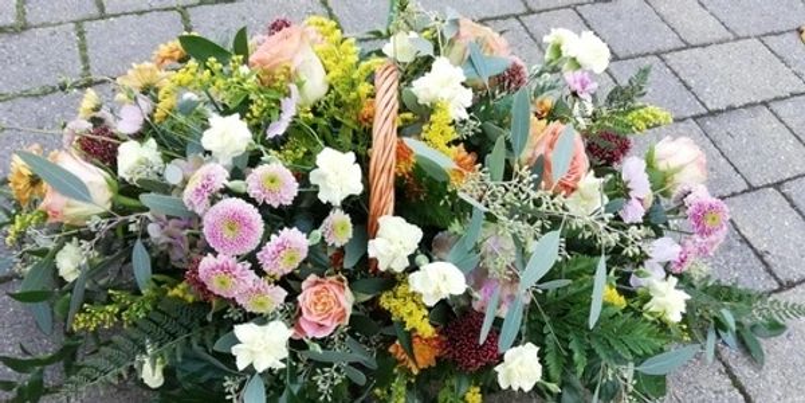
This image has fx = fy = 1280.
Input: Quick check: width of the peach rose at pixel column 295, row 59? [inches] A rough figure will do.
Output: Best guess: 2 inches.
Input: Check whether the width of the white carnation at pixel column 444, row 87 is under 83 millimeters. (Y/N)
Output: Y
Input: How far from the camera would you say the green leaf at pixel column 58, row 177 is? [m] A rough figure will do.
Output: Looks like 1.16 meters.
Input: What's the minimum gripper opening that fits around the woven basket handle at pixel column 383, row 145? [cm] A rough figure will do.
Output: The woven basket handle at pixel column 383, row 145: about 2 centimeters.
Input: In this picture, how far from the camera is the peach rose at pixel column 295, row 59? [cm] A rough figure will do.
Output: Depth: 123 centimeters.
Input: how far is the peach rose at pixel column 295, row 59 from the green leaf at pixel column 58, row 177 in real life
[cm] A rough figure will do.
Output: About 25 centimeters.
